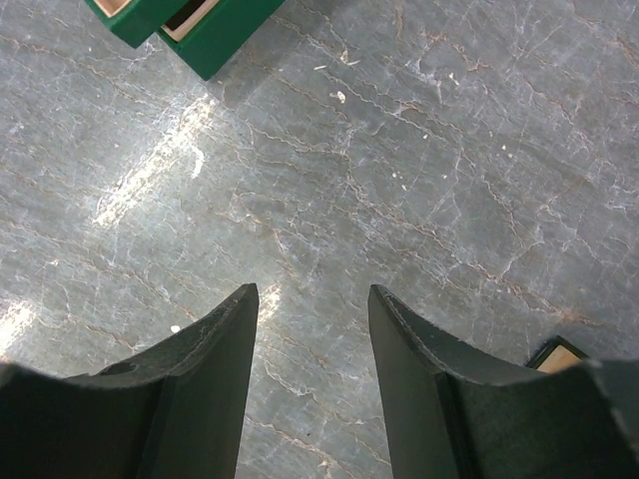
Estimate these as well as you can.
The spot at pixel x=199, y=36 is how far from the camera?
20.1 cm.
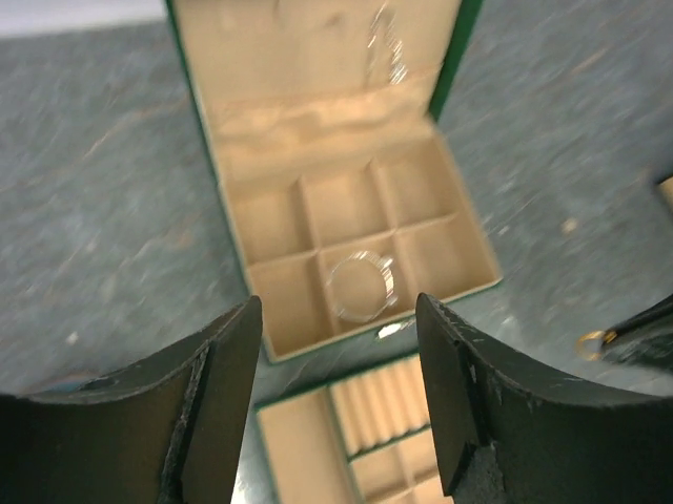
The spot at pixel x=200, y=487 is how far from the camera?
8.5 cm.
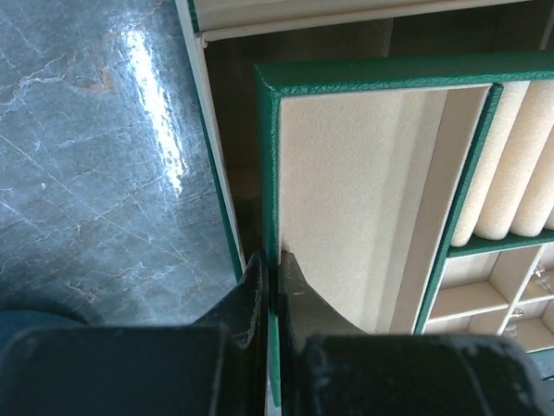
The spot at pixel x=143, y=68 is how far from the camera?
17.2 cm.
